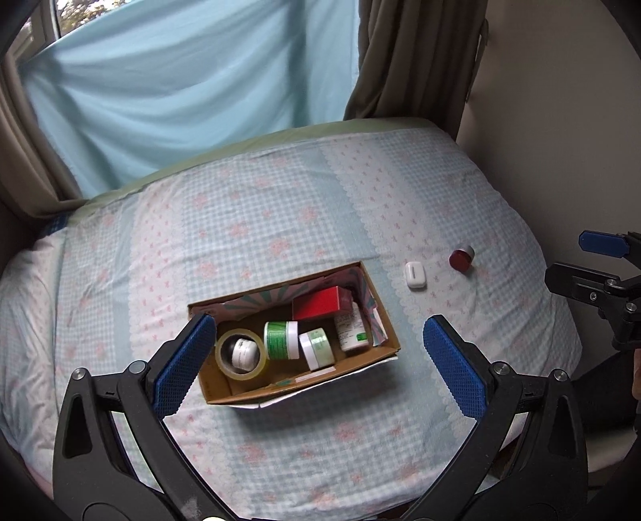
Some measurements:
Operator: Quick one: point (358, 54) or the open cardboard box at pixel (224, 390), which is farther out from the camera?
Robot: point (358, 54)
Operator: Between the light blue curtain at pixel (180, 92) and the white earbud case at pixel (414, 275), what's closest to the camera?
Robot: the white earbud case
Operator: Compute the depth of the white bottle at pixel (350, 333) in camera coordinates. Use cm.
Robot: 39.8 cm
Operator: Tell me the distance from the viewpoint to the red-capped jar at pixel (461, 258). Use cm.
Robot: 47.9 cm
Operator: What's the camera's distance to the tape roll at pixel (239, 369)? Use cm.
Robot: 37.6 cm
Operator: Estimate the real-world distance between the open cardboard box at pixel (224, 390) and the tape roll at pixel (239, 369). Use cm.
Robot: 5.1 cm
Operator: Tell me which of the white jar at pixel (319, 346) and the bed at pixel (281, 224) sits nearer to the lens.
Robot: the white jar
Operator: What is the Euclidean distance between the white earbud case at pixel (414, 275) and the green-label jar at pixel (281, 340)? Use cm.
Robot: 29.6 cm
